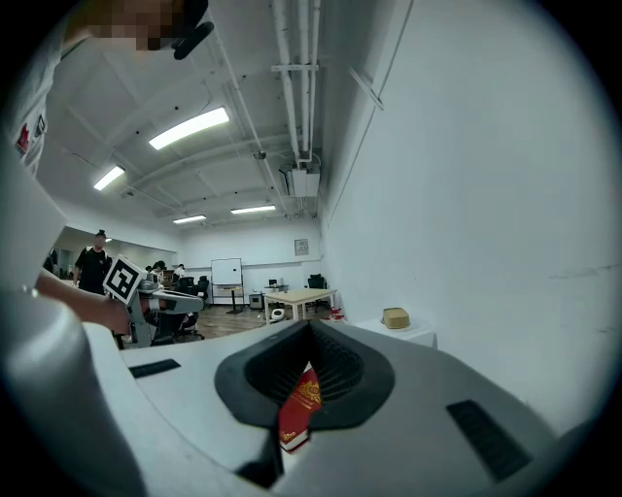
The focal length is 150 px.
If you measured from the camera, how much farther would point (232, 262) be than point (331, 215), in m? ~1.94 m
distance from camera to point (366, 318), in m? ~1.34 m
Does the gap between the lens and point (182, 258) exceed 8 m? No
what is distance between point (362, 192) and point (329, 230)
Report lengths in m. ~1.93 m
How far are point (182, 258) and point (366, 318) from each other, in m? ~6.63 m
